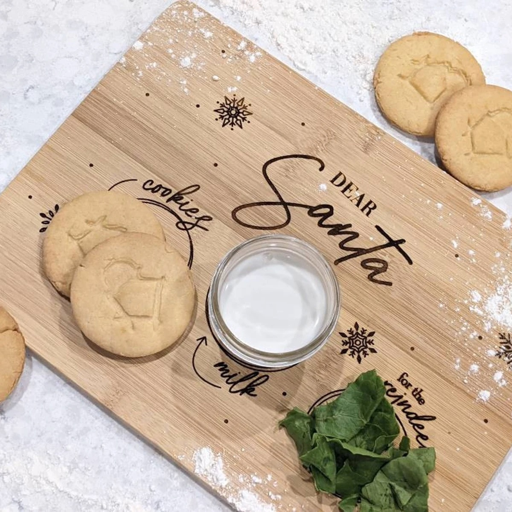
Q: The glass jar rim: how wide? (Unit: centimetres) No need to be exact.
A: about 8 cm
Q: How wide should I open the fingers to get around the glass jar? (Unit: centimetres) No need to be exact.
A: about 8 cm
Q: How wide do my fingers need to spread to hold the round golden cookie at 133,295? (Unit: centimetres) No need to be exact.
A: about 7 cm
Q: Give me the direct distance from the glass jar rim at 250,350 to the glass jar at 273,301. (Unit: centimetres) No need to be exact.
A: about 4 cm
